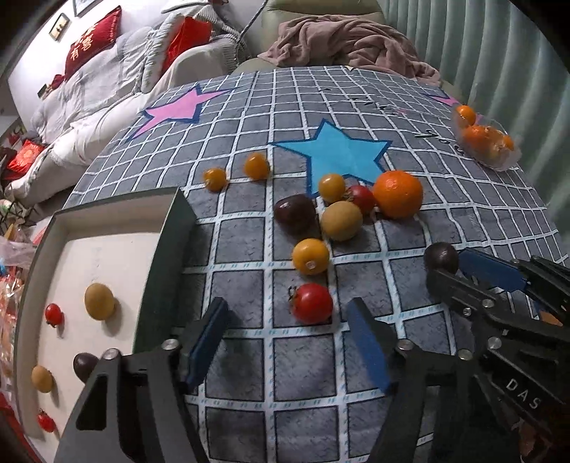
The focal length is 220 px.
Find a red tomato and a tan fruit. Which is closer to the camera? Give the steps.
Red tomato: at (312, 303), depth ≈ 10.9 cm
Tan fruit: at (341, 220), depth ≈ 13.4 cm
Depths: 10.9 < 13.4
Answer: red tomato
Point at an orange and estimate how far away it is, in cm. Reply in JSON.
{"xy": [397, 194], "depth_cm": 13.5}
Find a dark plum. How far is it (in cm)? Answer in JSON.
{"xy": [295, 213], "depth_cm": 14.0}
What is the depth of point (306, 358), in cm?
10.9
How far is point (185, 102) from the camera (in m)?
0.330
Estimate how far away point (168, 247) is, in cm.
11.9
